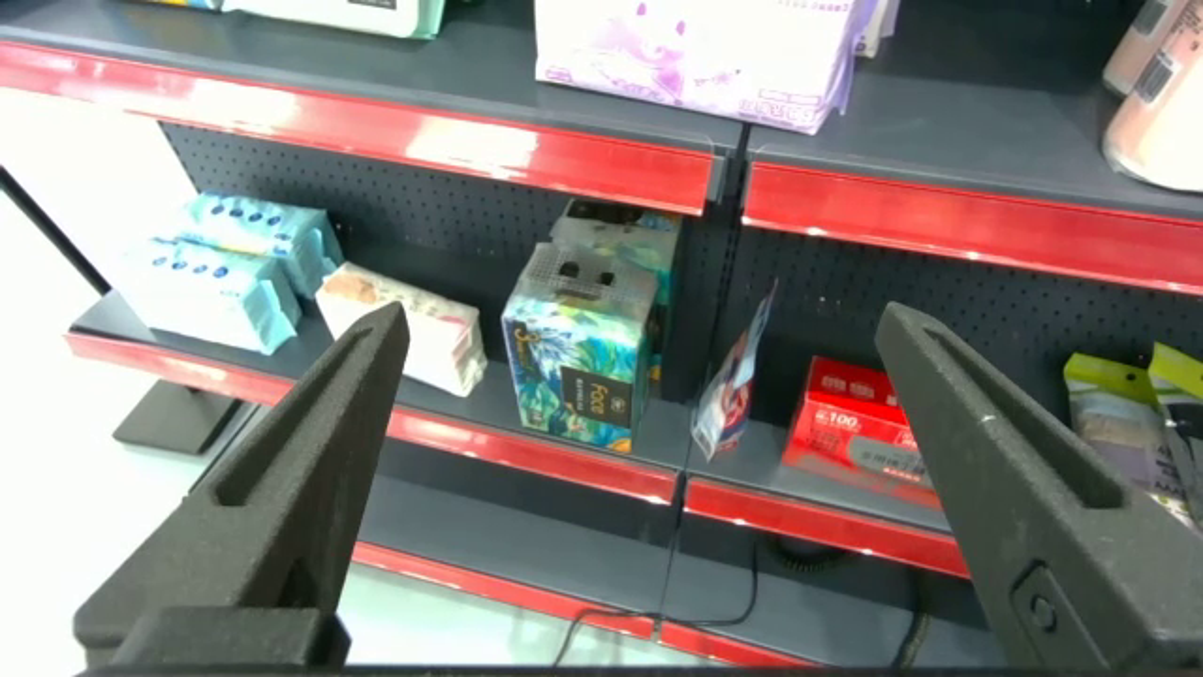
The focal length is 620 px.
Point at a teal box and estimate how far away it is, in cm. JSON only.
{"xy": [578, 309], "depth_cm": 56.7}
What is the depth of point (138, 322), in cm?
84.0
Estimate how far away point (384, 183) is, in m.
0.834
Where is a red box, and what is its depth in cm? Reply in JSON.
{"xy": [850, 422], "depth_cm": 59.8}
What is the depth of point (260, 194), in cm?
90.7
